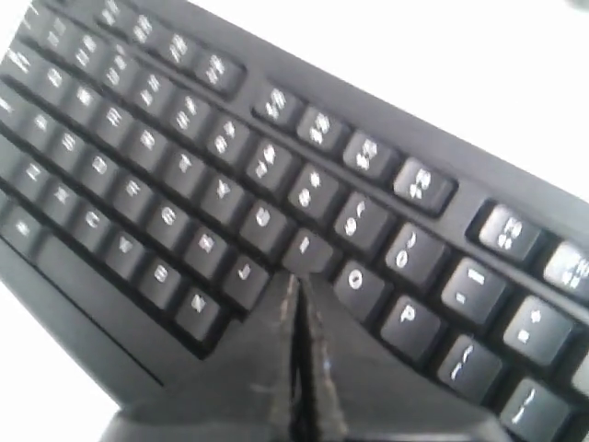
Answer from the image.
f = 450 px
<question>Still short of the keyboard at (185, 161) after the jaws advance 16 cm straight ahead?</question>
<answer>No.</answer>
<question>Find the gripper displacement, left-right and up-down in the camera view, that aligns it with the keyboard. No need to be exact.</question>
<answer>4 cm left; 3 cm up.</answer>
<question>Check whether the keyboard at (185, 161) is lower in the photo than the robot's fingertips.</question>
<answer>No.</answer>
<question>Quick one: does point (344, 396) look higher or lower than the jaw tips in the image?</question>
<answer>Lower.</answer>
